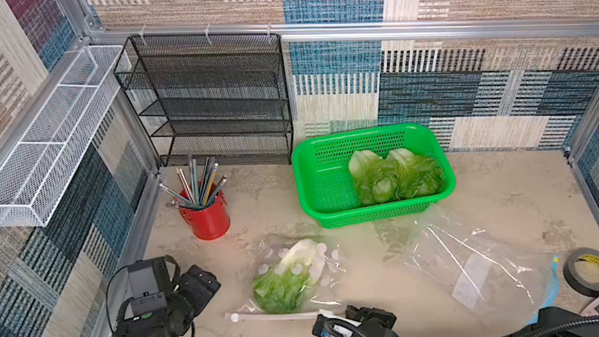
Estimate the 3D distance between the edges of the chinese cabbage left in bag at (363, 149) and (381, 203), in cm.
14.4
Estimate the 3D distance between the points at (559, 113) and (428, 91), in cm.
36.6
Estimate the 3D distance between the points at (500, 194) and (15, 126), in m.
1.050
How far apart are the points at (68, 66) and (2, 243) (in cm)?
36.2
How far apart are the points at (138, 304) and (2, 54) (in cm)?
47.8
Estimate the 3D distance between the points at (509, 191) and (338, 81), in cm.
52.3
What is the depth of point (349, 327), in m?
0.631
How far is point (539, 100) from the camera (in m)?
1.141
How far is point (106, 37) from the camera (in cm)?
94.0
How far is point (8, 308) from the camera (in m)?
0.734
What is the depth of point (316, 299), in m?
0.868
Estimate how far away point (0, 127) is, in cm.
72.2
